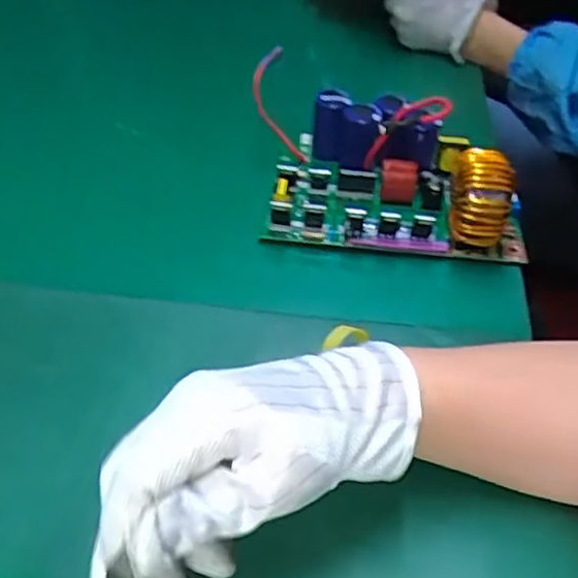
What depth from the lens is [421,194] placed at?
19.95 inches

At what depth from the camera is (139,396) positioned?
36.5 cm

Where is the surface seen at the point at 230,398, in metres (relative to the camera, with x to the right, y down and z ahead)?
(-0.022, 0.041, 0.246)

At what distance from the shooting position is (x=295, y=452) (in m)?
0.244

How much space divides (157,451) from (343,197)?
0.319m

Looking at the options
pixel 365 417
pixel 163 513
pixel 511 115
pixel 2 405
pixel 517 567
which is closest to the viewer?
pixel 163 513

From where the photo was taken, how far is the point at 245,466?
0.796 feet

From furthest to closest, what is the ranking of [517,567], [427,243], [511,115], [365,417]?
[511,115] > [427,243] > [517,567] > [365,417]

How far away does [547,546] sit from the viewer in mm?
330

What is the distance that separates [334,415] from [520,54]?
53.9 centimetres

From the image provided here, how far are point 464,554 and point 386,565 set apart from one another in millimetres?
41

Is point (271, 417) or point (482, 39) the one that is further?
point (482, 39)

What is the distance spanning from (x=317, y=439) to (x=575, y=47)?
21.03 inches

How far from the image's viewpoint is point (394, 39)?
708 mm

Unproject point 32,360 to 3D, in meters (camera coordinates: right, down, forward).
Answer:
(-0.149, 0.042, 0.386)

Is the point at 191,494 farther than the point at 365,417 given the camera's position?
No

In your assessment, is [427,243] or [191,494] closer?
[191,494]

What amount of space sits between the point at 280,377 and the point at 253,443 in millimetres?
33

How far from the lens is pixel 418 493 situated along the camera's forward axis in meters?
0.330

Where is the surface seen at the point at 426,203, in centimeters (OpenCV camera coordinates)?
(10.5, -6.5, 50.4)

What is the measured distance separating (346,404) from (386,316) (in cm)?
17.3

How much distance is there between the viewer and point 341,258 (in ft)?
1.575

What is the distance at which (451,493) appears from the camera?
332mm
